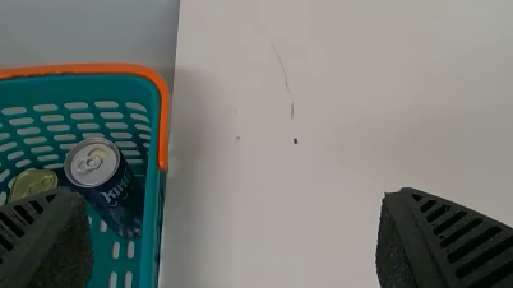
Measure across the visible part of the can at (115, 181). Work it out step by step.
Real size ~ 5.0 cm
Edges: (92, 203), (130, 169)
Size in the image = sqrt((130 - 92)**2 + (203 - 169)**2) = 51 px
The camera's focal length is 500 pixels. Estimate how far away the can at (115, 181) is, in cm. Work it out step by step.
Depth = focal length * real size / size in the image = 500 * 5.0 / 51 = 49.0 cm
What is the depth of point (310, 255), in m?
0.451
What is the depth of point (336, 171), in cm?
48.8
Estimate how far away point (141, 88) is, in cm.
49.7
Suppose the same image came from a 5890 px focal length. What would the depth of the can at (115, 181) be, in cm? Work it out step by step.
Depth = focal length * real size / size in the image = 5890 * 5.0 / 51 = 577.5 cm
